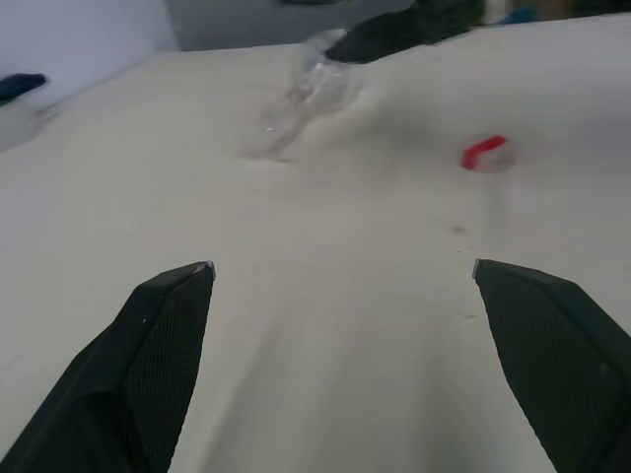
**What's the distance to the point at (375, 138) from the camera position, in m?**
Estimated at 0.357 m.

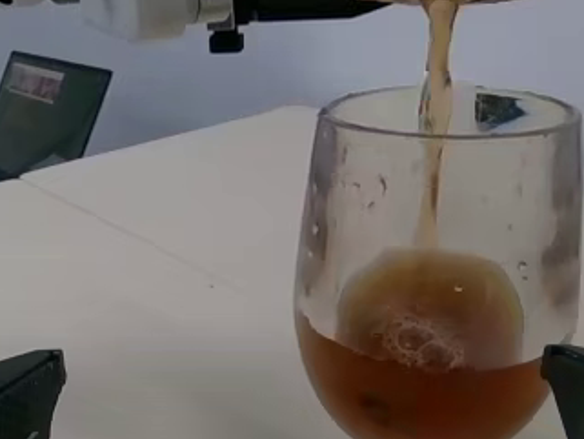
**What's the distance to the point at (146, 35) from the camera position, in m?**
Estimated at 0.185 m.

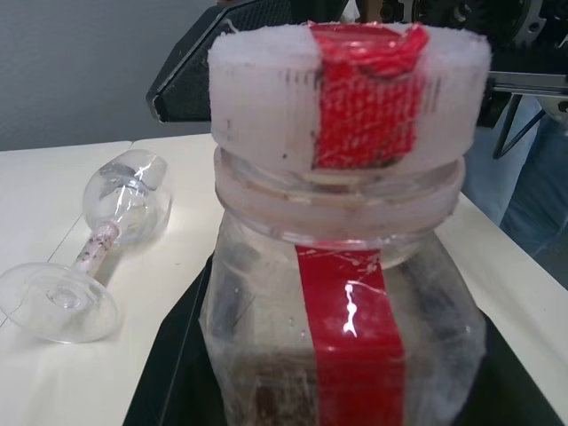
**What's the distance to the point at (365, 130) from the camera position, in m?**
Estimated at 0.063 m.

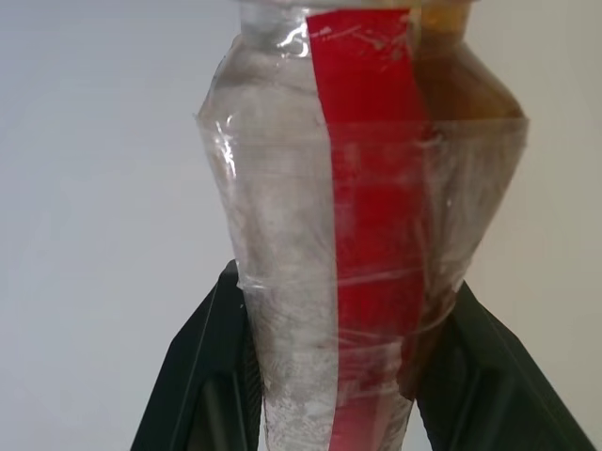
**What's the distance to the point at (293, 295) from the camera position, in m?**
Estimated at 0.066 m.

